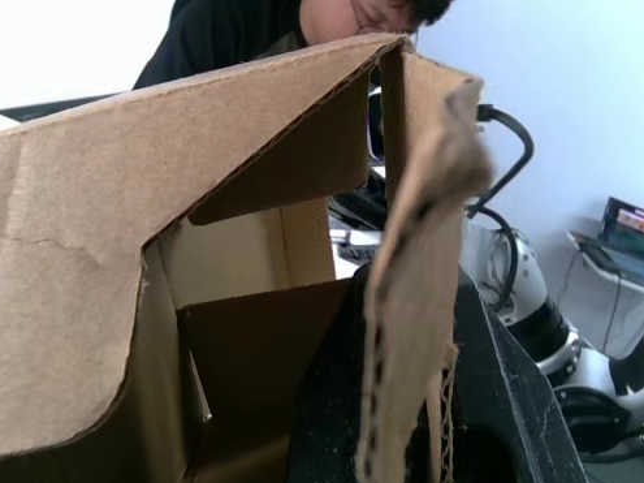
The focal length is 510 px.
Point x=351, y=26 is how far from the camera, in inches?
34.7
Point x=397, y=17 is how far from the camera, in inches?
33.8
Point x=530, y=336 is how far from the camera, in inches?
14.8
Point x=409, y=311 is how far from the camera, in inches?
2.5
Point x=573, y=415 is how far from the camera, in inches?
14.7
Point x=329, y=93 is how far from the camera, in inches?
2.4
